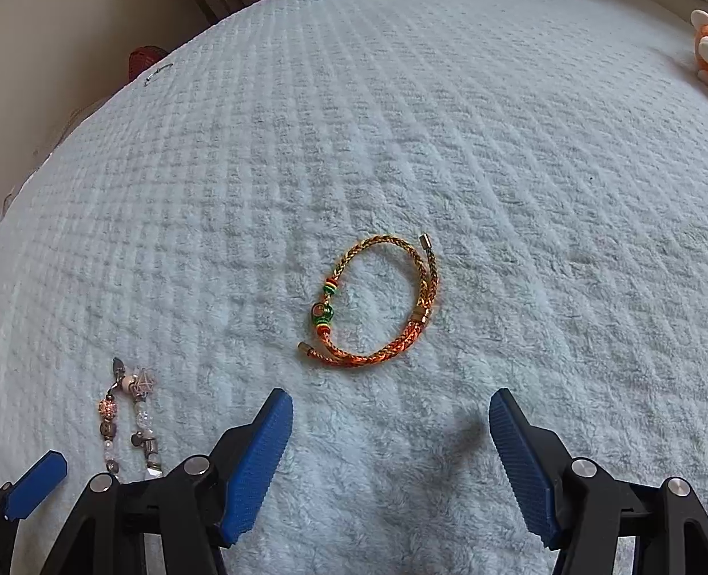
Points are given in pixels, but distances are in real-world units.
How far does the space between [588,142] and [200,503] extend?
0.251 metres

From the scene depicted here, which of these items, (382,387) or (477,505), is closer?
(477,505)

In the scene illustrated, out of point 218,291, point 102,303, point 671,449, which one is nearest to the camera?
point 671,449

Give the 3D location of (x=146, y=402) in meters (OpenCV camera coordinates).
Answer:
(-0.111, 0.057, 0.155)

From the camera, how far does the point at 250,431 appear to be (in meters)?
0.094

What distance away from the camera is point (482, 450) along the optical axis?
11.2 centimetres

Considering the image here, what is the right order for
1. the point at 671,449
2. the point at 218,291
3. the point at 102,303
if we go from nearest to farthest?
1. the point at 671,449
2. the point at 218,291
3. the point at 102,303

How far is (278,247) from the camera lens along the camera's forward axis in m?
0.177

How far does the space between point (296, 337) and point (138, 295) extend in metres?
0.120

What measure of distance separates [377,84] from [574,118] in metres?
0.143

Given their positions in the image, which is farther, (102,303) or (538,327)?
(102,303)

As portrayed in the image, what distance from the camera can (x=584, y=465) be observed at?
64mm

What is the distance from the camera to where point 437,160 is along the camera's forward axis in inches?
7.11

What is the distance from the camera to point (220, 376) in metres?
0.151

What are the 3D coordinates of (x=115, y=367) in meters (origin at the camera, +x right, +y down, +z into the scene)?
(-0.144, 0.043, 0.171)

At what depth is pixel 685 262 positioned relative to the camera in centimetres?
12.1

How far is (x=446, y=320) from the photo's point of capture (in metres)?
0.139

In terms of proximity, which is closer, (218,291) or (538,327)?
(538,327)

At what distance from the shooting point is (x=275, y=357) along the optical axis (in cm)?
14.8

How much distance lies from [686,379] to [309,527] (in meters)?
0.174

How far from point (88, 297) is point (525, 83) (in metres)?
0.355

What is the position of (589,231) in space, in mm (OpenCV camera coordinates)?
(113, -30, 142)

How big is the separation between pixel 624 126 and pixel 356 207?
196 mm
